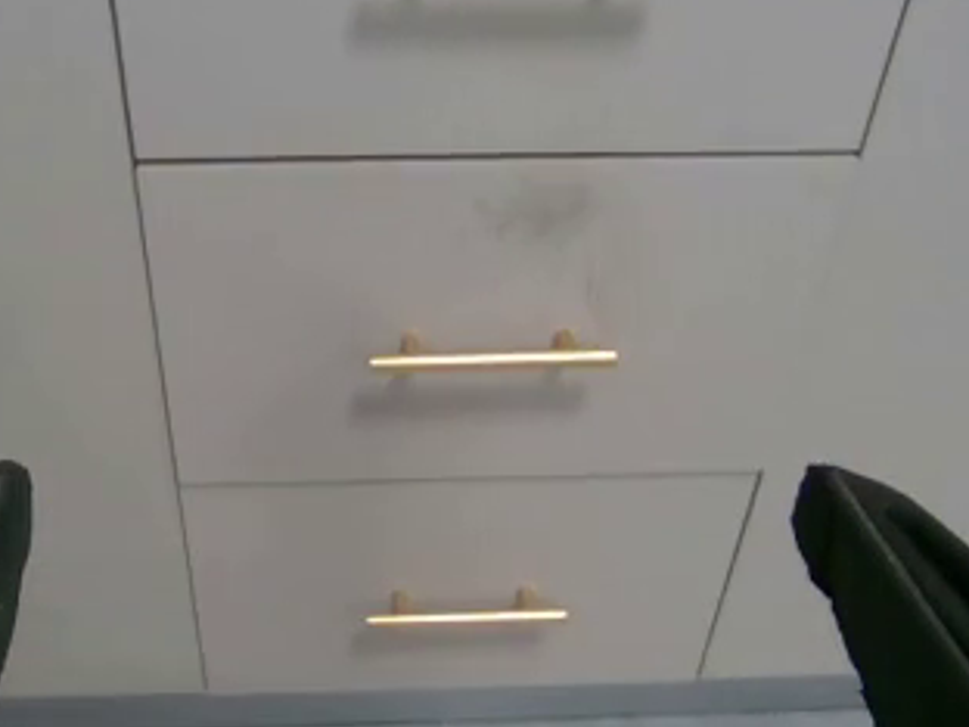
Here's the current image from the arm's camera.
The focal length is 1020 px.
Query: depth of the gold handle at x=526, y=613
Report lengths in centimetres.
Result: Approx. 84.1 cm
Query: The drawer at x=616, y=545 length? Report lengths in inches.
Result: Approx. 17.2 in
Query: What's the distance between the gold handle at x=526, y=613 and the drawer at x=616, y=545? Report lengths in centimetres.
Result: Approx. 9.4 cm
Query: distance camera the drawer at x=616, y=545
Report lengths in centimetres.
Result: Approx. 80.8 cm
